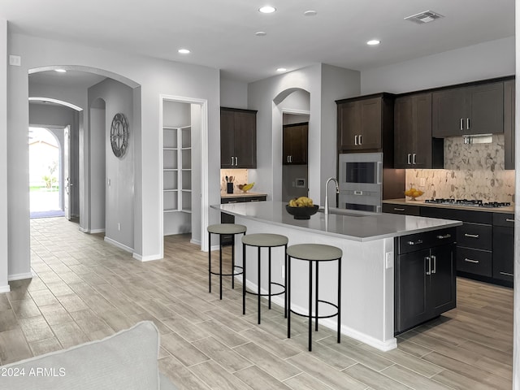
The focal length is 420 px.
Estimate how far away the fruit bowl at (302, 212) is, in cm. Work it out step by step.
Opposite edges: (285, 209), (318, 209)
Real size ≈ 29.2 cm
Apparent size = 318 - 285 = 33 px
Depth = focal length * real size / apparent size = 420 * 29.2 / 33 = 371.6 cm
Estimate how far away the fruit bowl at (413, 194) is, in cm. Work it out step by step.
Opposite edges: (405, 190), (422, 195)
Real size ≈ 24.8 cm
Apparent size = sqrt((422 - 405)^2 + (195 - 190)^2) = 18 px
Depth = focal length * real size / apparent size = 420 * 24.8 / 18 = 578.7 cm
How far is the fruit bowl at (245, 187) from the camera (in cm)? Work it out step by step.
Opposite edges: (237, 186), (254, 184)
Real size ≈ 31.2 cm
Apparent size = sqrt((254 - 237)^2 + (186 - 184)^2) = 17 px
Depth = focal length * real size / apparent size = 420 * 31.2 / 17 = 770.8 cm
